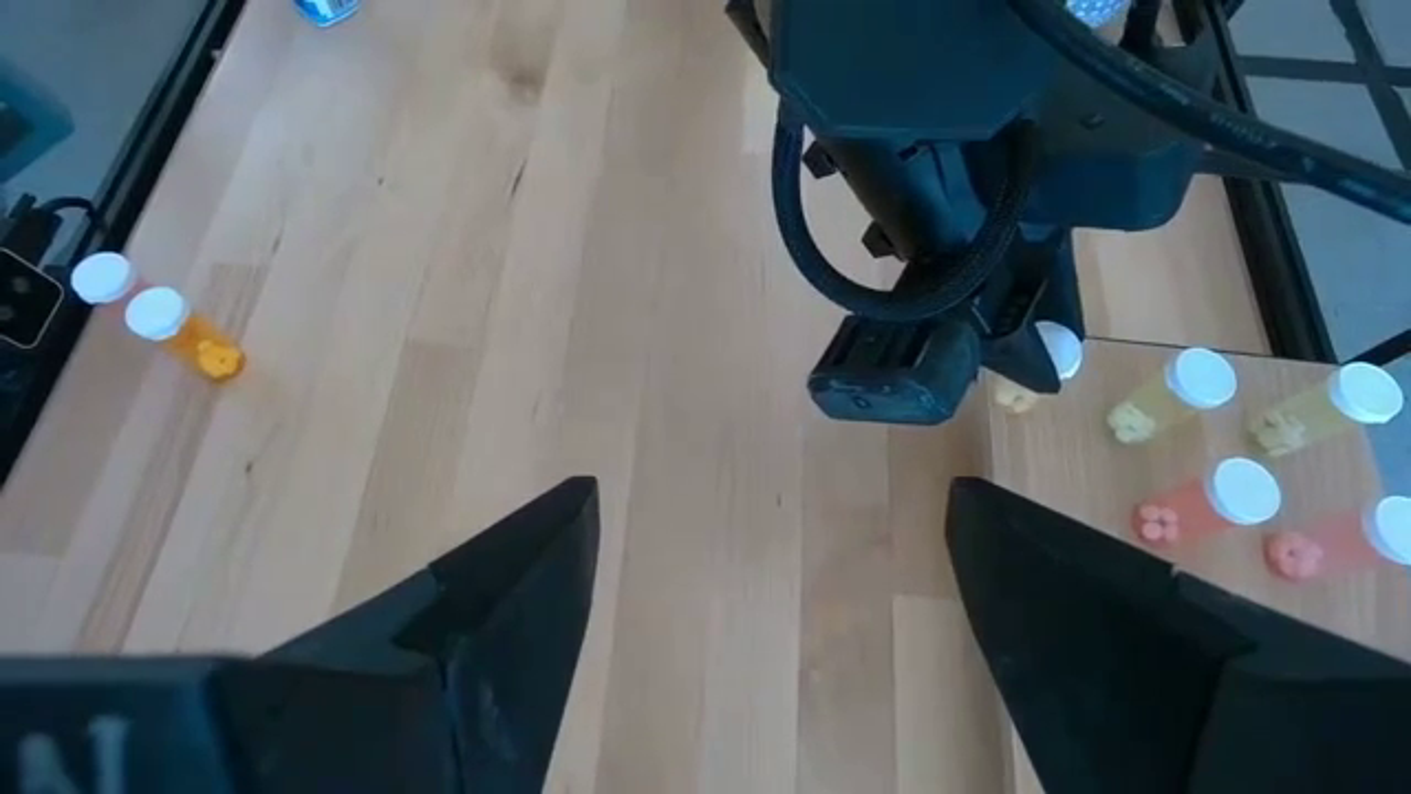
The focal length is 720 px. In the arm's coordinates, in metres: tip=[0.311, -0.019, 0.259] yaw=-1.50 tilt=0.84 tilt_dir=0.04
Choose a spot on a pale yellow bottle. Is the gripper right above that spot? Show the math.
Pale yellow bottle: pixel (1354, 400)
Spot straight below the gripper: (705, 684)
Offset right in the picture ≈ 0.277 m
Offset up in the picture ≈ 0.107 m
Picture right, in the arm's axes = (cos(yaw), sin(yaw)) = (cos(-1.50), sin(-1.50)) = (0.071, -0.997)
Picture up, in the arm's axes = (-sin(yaw), cos(yaw)) = (0.997, 0.071)
Move = offset right * picture right + offset up * picture up = 0.277 * (0.071, -0.997) + 0.107 * (0.997, 0.071) = (0.126, -0.269) m
Goal = tip + move = (0.311, -0.019) + (0.126, -0.269) = (0.437, -0.288) m
Distance to move = sqrt(0.126^2 + (-0.269)^2) = 0.297 m
Lined up (within 0.02 m)? 0.297 >= 0.02, so no
